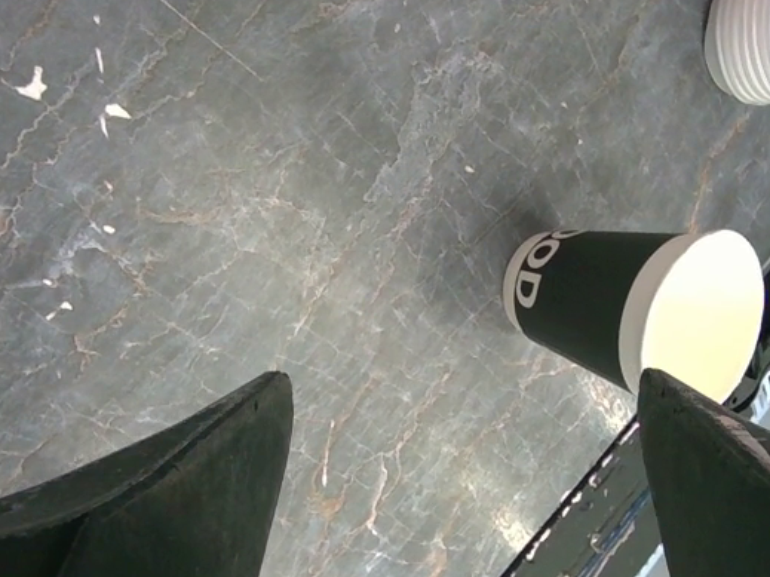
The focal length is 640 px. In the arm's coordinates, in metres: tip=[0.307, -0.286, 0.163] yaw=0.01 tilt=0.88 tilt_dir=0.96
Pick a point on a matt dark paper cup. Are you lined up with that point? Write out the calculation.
Matt dark paper cup: pixel (632, 300)
Where the gripper would land if lowered vertically: (253, 288)
Gap right in the picture: about 0.127 m
Gap up in the picture: about -0.004 m
Picture right, in the arm's axes = (cos(yaw), sin(yaw)) = (cos(0.01), sin(0.01)) = (1.000, 0.010)
Picture up, in the arm's axes = (-sin(yaw), cos(yaw)) = (-0.010, 1.000)
Move = gap right * picture right + gap up * picture up = 0.127 * (1.000, 0.010) + (-0.004) * (-0.010, 1.000) = (0.127, -0.003) m
Target = tip + move = (0.307, -0.286) + (0.127, -0.003) = (0.434, -0.289) m
Length of the move = sqrt(0.127^2 + (-0.003)^2) = 0.127 m
Lined up (within 0.02 m)? 0.127 >= 0.02, so no
